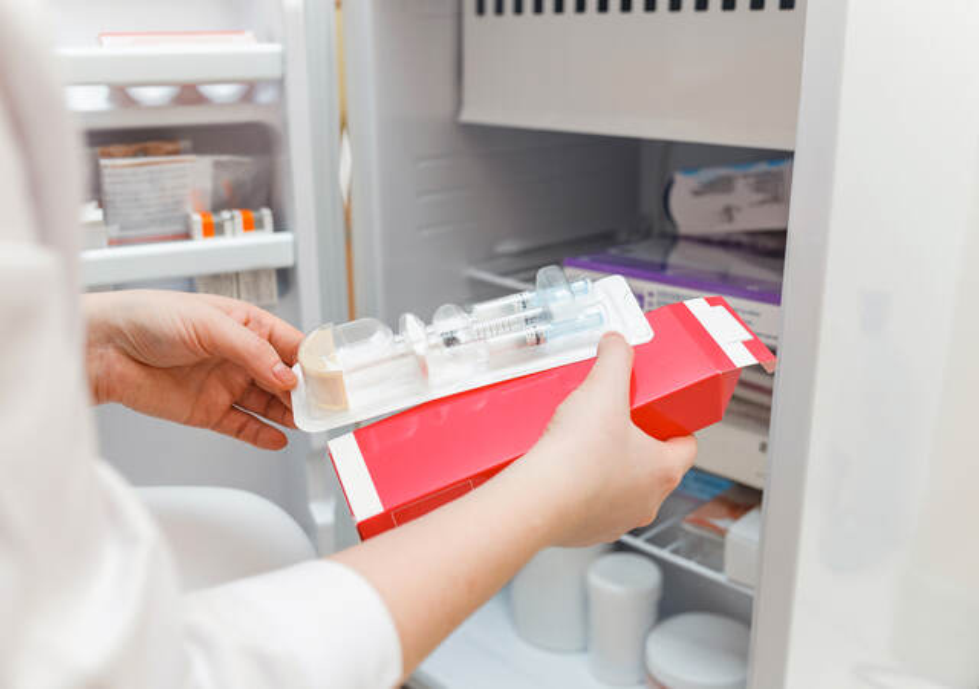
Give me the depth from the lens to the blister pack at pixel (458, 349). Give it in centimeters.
70 cm.
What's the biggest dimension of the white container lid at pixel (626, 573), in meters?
0.05 m.
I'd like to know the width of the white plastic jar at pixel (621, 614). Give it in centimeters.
5 cm.
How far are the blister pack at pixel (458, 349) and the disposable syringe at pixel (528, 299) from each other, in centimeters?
5 cm.
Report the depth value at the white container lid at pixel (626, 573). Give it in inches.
41 in.
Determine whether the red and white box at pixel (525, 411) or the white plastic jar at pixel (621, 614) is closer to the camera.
The red and white box.
